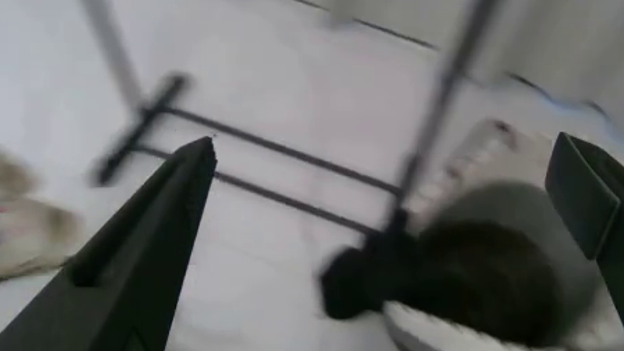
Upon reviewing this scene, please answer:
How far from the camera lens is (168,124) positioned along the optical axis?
1277mm

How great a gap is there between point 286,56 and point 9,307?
973 mm

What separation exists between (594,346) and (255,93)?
106.5 centimetres

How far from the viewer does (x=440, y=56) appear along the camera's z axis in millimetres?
1425

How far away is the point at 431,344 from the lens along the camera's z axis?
69.5 cm

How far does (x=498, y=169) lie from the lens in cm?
81.8

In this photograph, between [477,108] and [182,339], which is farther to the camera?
[477,108]

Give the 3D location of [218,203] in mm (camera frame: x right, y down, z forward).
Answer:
(-235, 69, 1156)

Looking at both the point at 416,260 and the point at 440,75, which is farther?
the point at 440,75

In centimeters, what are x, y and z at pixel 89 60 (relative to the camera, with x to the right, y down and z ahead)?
(-66.1, -34.4, 137.2)

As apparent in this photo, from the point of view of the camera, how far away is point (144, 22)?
4.830 feet

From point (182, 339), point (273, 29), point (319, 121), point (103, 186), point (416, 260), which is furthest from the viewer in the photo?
point (273, 29)

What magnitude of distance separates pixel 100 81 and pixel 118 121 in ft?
0.534

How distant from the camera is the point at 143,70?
4.493ft

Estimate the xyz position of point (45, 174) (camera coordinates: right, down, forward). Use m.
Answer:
(-0.663, -0.004, 1.164)

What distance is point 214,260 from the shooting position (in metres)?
1.085

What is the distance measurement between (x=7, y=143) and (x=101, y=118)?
0.227 meters

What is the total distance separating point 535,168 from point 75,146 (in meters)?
1.116

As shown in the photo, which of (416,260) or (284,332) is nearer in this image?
(416,260)

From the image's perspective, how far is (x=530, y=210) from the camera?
36.00 inches

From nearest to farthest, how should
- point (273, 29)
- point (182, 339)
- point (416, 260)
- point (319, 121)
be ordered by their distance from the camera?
point (416, 260)
point (182, 339)
point (319, 121)
point (273, 29)

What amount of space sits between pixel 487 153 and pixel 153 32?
3.810ft

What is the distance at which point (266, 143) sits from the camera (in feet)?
4.128
